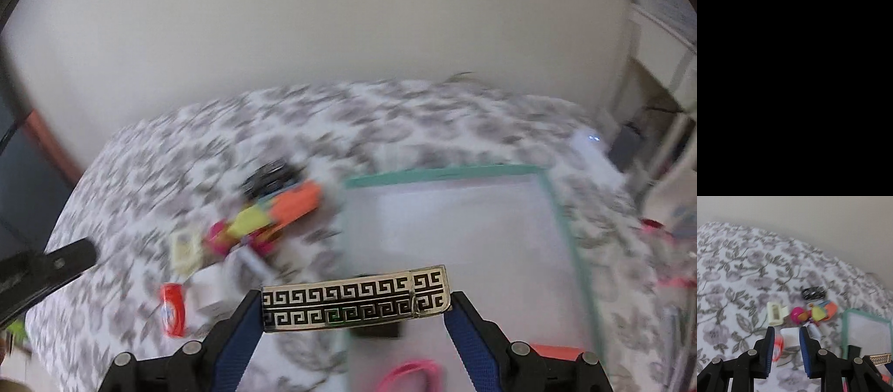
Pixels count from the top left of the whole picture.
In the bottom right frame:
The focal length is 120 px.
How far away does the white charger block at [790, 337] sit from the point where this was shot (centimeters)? 24.1 centimetres
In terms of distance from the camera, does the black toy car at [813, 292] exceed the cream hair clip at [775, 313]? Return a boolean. true
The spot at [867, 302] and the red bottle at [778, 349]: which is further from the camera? the spot at [867, 302]
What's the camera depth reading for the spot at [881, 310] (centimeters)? 38.8 centimetres
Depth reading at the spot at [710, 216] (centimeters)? 49.7 centimetres
